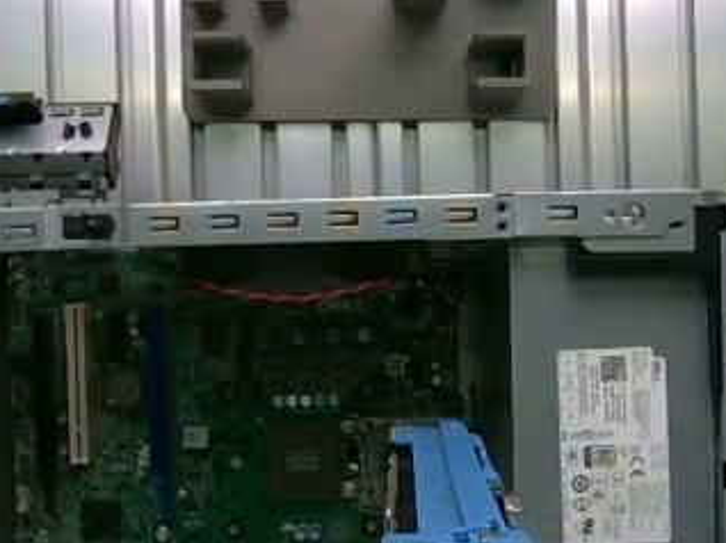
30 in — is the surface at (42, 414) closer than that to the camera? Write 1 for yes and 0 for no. 1
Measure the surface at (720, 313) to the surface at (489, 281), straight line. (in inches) 4.3
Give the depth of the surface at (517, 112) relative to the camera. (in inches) 19.8
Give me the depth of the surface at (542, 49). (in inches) 19.8
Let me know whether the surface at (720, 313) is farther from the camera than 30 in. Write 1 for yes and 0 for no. 0
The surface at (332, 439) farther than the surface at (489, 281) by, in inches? 2.9
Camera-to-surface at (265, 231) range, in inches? 13.1
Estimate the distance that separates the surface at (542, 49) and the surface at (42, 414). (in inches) 13.3
